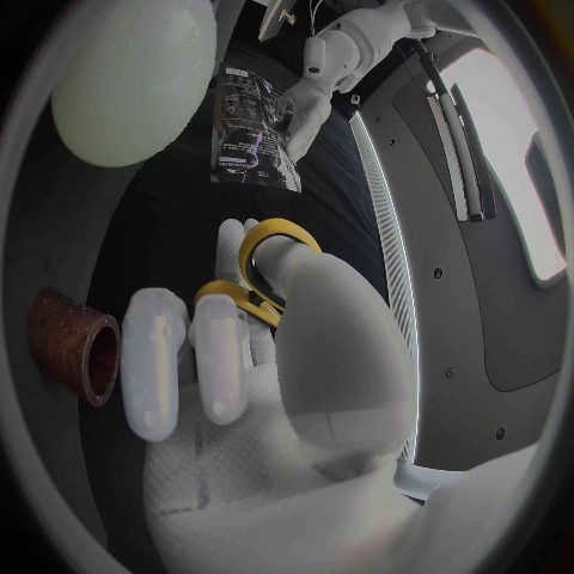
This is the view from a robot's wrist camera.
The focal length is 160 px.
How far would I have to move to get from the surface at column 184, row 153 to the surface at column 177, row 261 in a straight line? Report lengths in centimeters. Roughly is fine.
That's roughly 43cm.

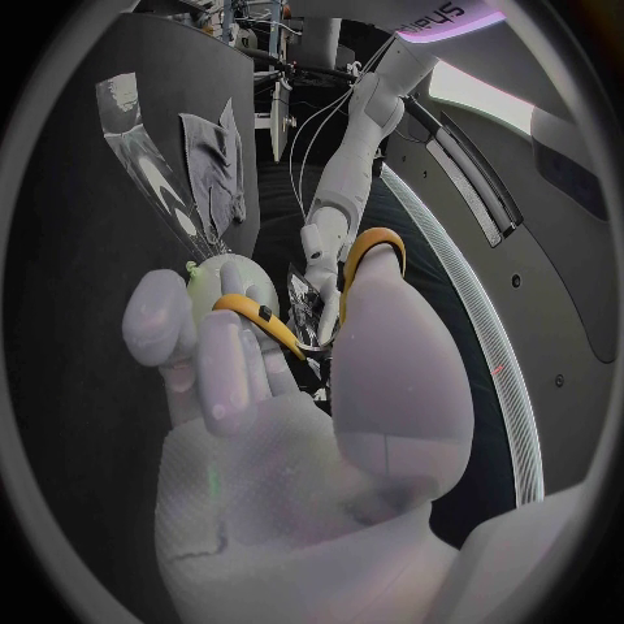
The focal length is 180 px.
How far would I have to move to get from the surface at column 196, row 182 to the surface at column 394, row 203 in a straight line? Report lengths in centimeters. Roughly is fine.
That's roughly 237cm.

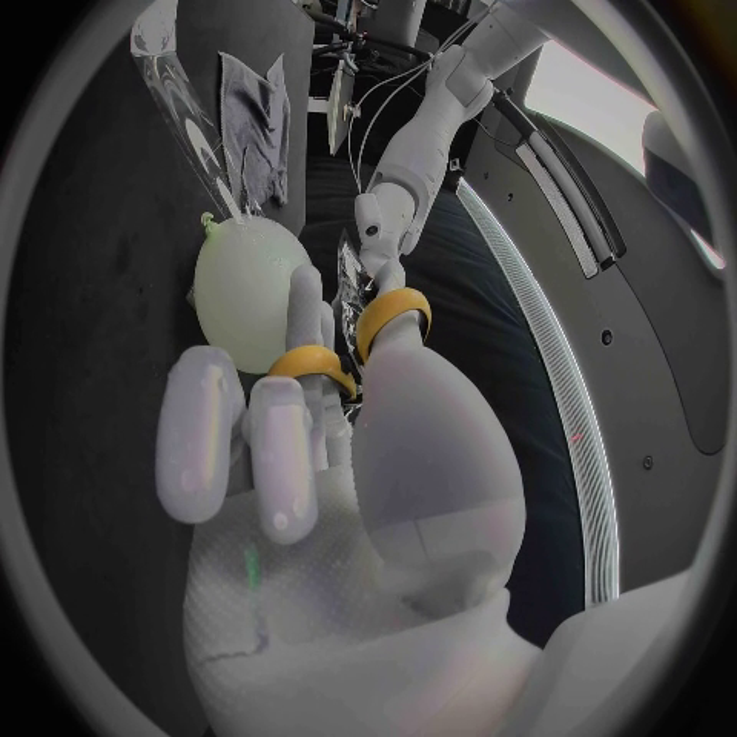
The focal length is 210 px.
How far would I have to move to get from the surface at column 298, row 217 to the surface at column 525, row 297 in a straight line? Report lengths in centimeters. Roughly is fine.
That's roughly 172cm.

